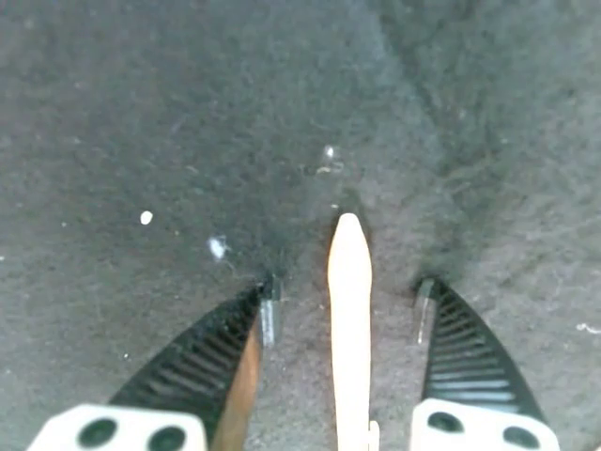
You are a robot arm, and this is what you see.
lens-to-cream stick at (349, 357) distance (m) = 0.145
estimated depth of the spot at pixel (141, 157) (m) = 0.119
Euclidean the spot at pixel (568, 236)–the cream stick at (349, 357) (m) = 0.077
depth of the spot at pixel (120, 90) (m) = 0.109
